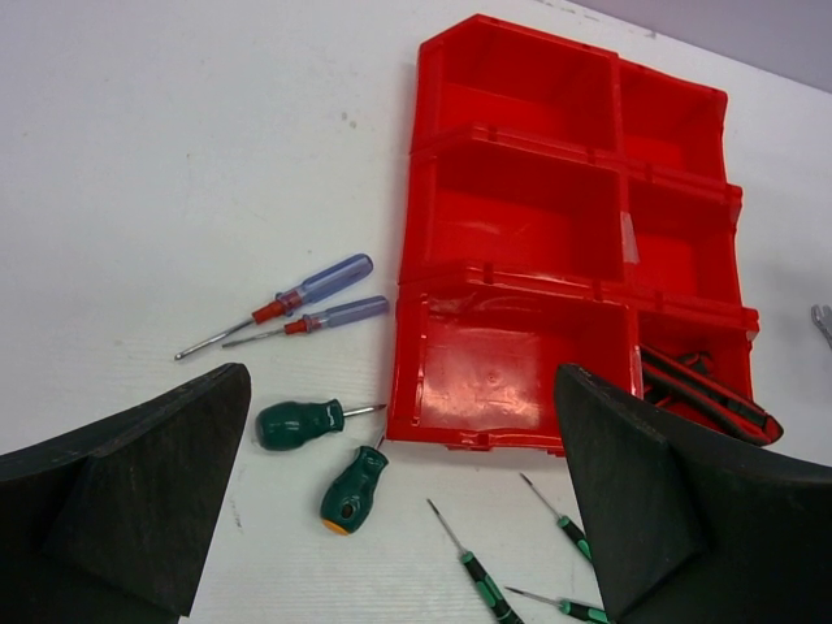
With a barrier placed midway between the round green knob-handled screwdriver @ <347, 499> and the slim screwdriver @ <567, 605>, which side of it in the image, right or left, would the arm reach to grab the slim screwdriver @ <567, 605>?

right

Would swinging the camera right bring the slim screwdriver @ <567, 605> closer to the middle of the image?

yes

